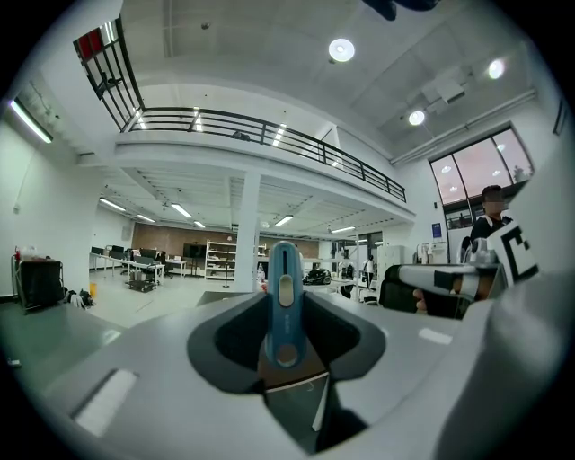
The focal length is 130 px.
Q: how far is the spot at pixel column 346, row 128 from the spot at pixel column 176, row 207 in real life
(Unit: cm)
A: 506
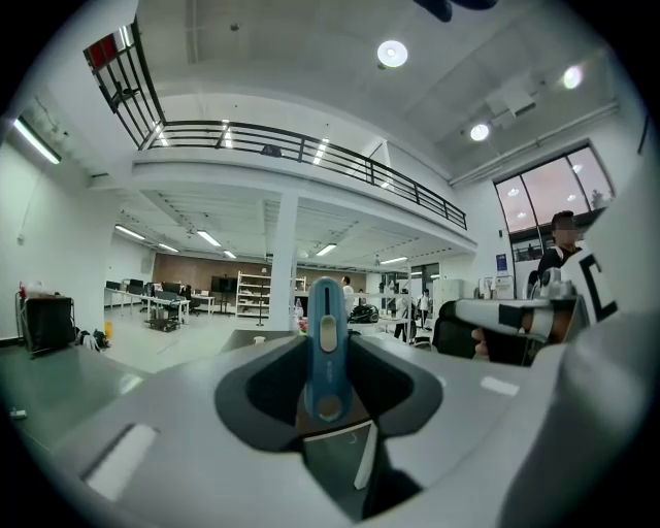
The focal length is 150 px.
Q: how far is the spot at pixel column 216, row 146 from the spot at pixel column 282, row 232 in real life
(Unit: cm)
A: 173
